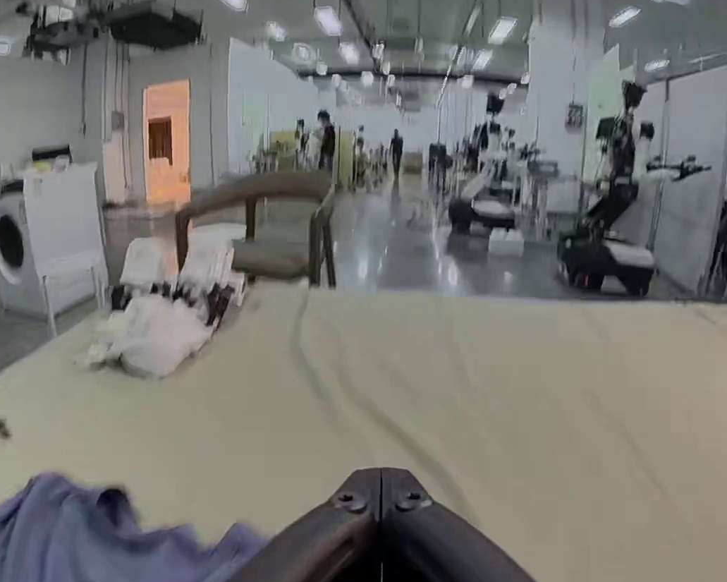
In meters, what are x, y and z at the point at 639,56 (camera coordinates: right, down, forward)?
(5.282, -4.595, 5.612)

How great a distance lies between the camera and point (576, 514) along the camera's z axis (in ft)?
1.177

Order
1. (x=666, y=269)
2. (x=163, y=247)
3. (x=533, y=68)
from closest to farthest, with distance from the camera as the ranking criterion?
1. (x=163, y=247)
2. (x=666, y=269)
3. (x=533, y=68)

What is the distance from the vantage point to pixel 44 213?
1.763m

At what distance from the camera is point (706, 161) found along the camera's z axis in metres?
2.103

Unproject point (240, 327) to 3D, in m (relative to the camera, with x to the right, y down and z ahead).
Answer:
(-0.265, 0.078, 0.829)

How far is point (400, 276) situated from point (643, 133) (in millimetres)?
1962

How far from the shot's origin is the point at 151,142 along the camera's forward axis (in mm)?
6525

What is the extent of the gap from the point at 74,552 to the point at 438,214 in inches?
206.23

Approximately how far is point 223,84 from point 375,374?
725.4 cm

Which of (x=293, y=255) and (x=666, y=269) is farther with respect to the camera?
(x=666, y=269)

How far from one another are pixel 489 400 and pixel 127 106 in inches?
322.73

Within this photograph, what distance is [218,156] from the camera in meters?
6.674

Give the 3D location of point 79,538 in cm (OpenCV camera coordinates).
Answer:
(-29.1, 24.8, 28.6)

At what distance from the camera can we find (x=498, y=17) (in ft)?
19.056

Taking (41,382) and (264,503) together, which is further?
(41,382)

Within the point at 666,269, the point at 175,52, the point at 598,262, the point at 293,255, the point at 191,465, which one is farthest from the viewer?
the point at 175,52

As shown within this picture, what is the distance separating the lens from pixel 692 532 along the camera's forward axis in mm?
296

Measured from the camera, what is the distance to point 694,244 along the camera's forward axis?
2.336m

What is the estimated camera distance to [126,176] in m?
6.667

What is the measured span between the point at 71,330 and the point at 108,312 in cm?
11.0

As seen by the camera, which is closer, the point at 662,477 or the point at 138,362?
the point at 662,477

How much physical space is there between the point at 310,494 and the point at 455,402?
0.270 m
